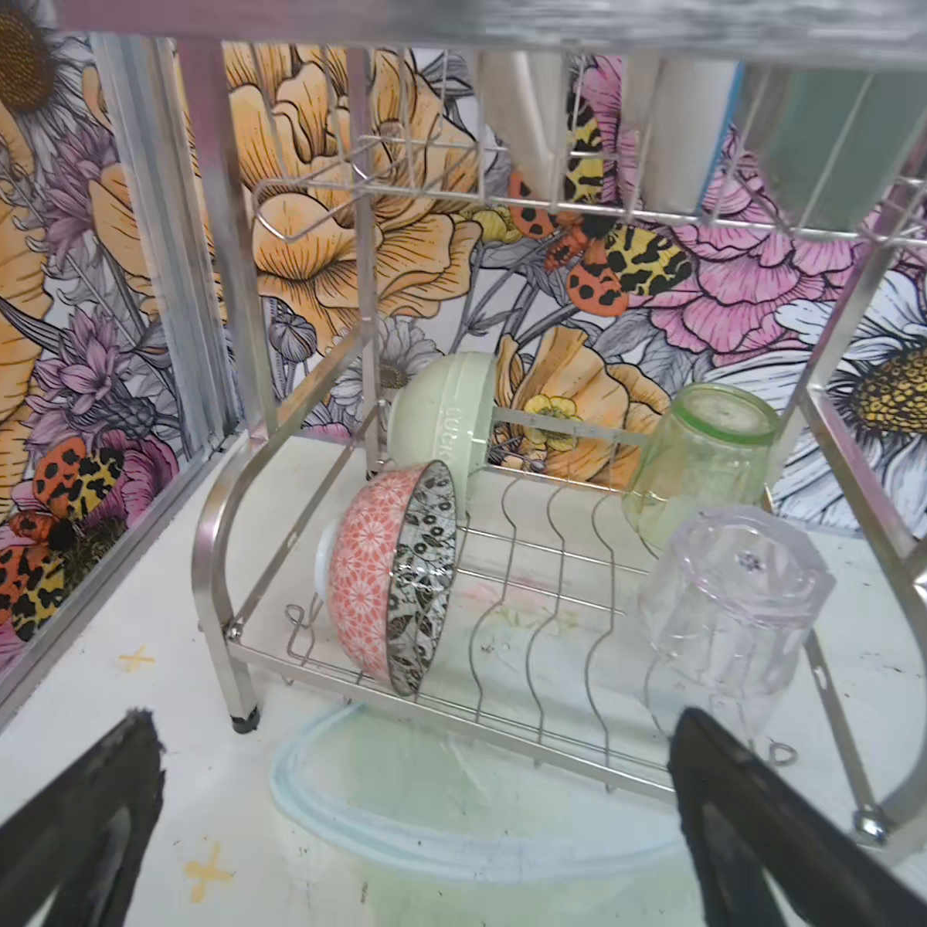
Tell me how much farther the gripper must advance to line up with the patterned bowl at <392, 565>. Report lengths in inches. Roughly 4.9 inches.
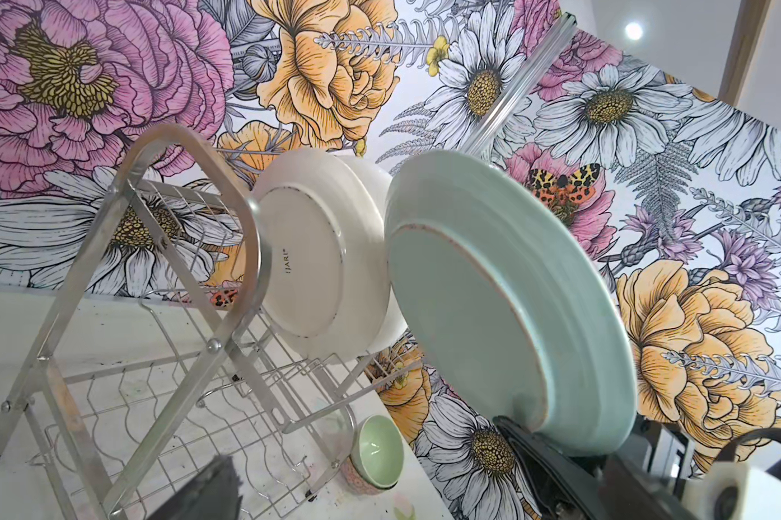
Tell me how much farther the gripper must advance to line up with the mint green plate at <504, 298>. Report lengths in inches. Roughly 3.9 inches.
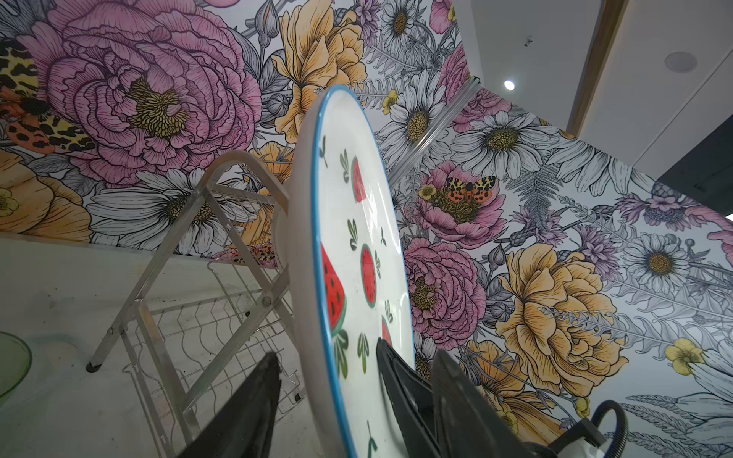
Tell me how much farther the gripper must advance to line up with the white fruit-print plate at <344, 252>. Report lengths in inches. Roughly 2.2 inches.
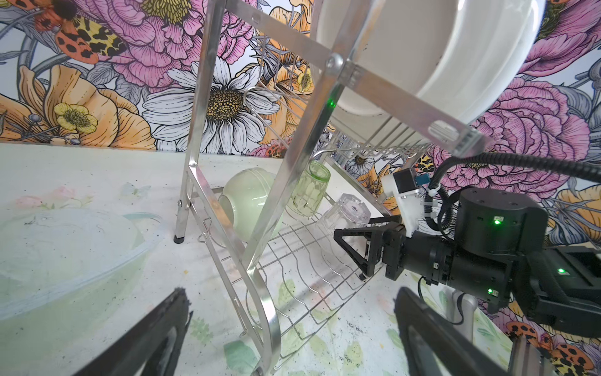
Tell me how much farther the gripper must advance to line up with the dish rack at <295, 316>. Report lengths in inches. Roughly 6.0 inches.
